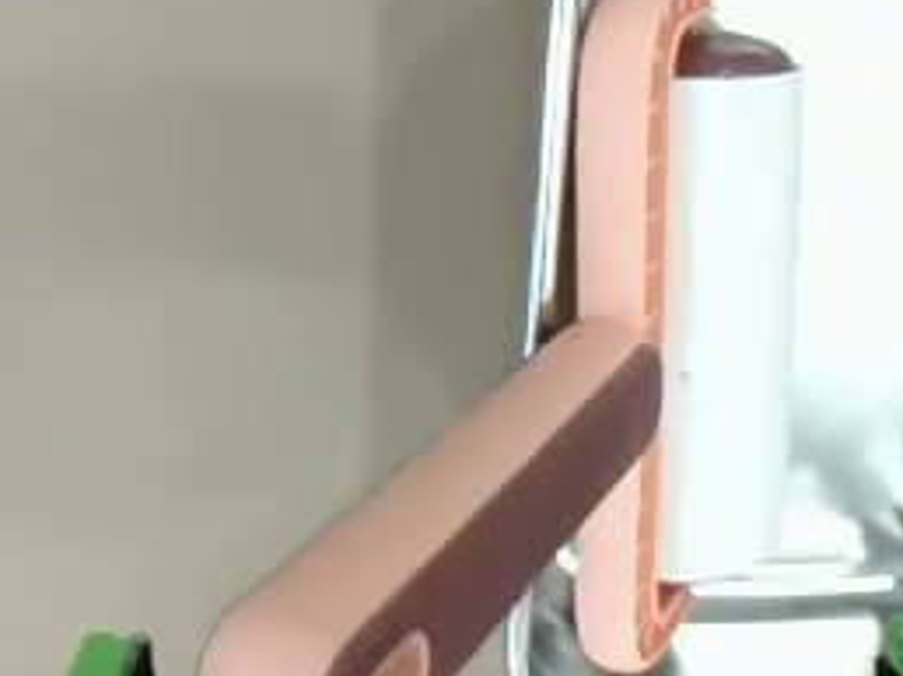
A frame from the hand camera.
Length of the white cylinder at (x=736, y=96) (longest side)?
0.102 meters
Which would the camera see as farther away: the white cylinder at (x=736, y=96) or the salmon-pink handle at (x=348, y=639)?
The white cylinder
